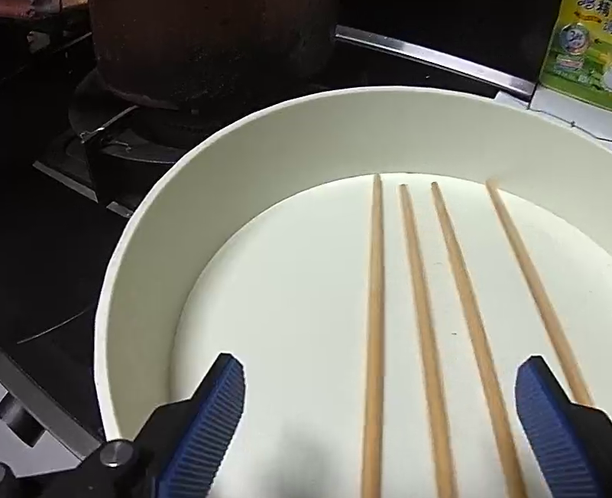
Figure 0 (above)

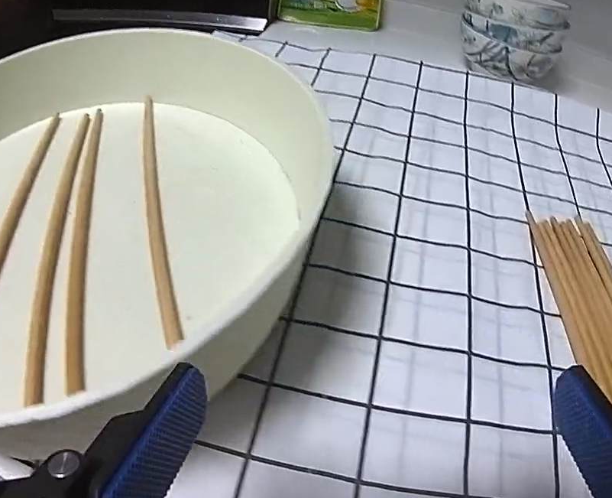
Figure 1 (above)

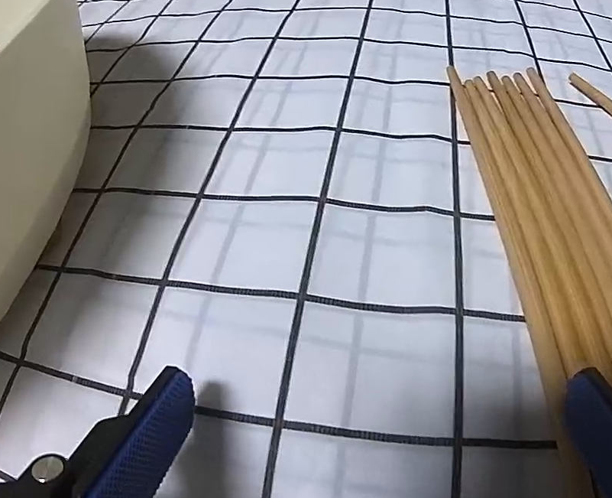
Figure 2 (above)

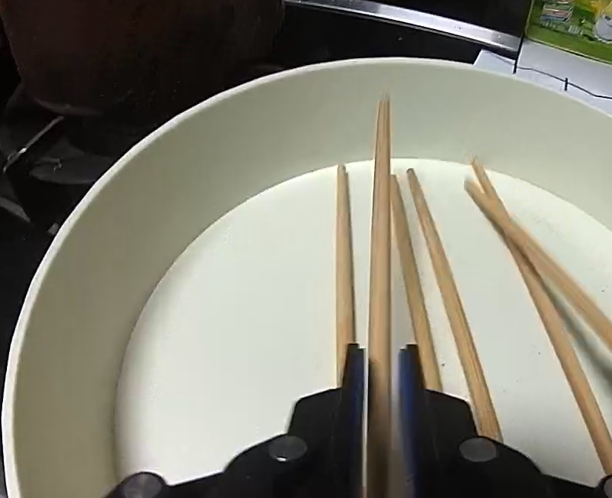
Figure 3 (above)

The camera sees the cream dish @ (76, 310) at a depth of 151 millimetres.
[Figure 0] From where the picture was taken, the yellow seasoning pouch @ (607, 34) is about 411 millimetres away.
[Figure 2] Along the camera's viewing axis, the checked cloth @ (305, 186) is 169 millimetres out.
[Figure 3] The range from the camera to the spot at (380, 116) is 227 millimetres.
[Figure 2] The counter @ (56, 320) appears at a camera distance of 146 millimetres.
